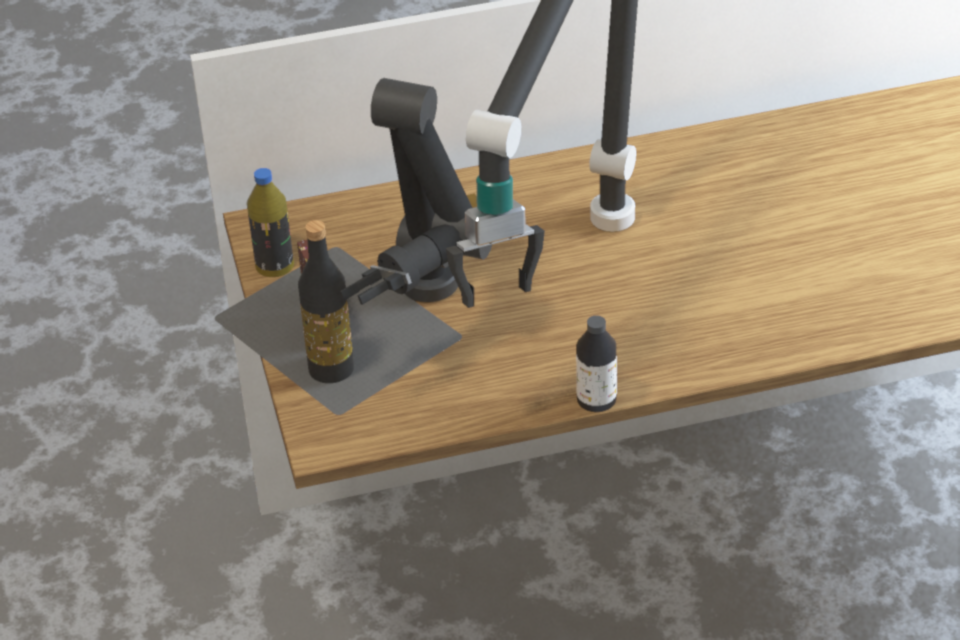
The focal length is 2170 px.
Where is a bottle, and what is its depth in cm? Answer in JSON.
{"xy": [324, 312], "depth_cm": 344.9}
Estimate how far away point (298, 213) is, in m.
3.891
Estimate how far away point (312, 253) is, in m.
3.400
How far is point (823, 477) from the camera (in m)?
4.508
